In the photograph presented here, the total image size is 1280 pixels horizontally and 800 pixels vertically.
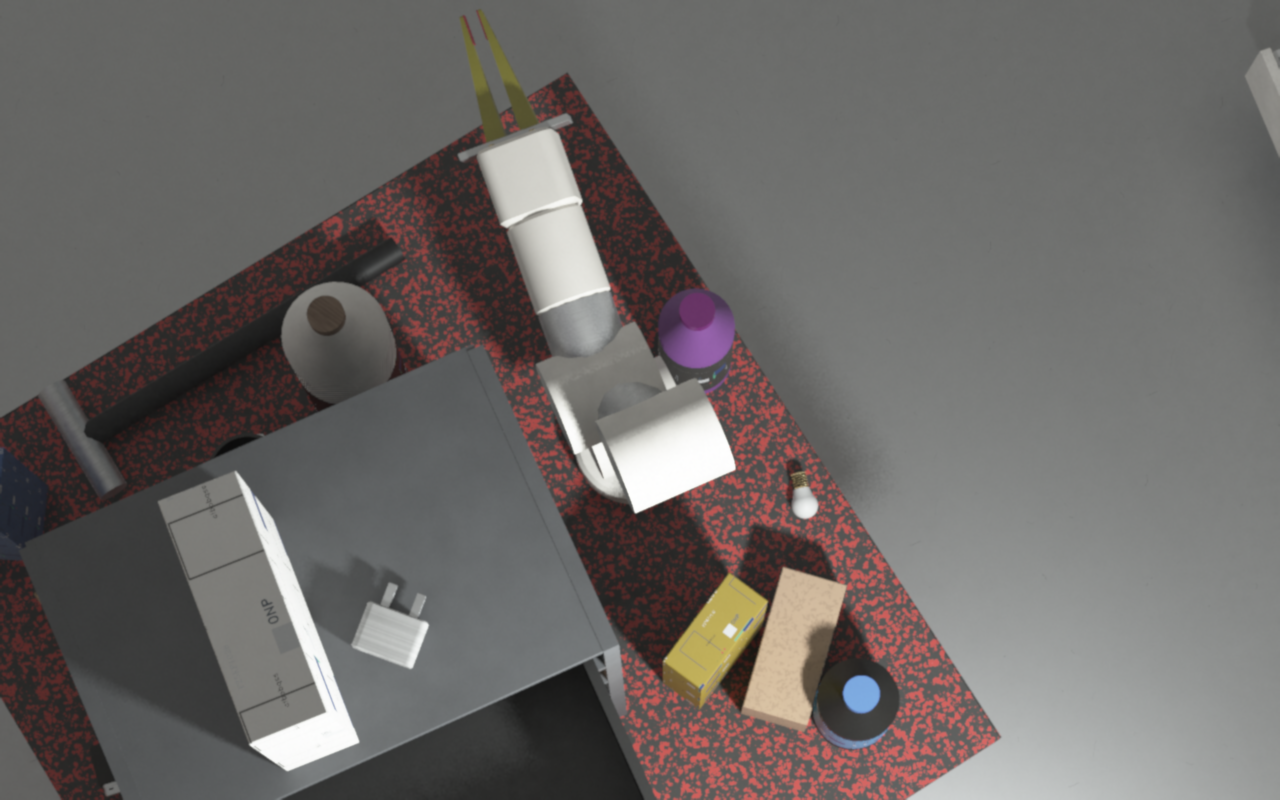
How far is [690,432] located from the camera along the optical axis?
2486 mm

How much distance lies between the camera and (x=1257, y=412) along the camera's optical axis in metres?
3.679

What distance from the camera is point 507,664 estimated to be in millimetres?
2336

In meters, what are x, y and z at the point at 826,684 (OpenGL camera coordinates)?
(0.157, -0.240, -2.749)

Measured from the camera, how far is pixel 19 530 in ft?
9.134

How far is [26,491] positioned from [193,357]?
0.650ft

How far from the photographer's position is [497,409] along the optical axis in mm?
2371

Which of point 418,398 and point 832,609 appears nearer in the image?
point 418,398

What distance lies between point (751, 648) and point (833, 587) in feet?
0.345

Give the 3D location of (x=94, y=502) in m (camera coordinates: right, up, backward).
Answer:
(-0.484, -0.091, -2.891)

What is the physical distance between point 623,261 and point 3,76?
1.131 m

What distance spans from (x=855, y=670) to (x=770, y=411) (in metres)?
0.278

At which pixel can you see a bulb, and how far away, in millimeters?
[803,497], 2865 millimeters

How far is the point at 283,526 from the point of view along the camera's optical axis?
2.356m

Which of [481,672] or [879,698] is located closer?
[481,672]

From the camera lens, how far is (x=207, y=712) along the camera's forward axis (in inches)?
91.78

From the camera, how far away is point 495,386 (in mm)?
2374

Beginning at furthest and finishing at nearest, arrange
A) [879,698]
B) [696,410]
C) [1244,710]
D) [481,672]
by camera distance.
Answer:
[1244,710] > [879,698] > [696,410] > [481,672]

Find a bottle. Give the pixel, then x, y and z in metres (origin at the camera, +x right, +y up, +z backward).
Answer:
[855, 704], at (0.179, -0.253, -2.708)
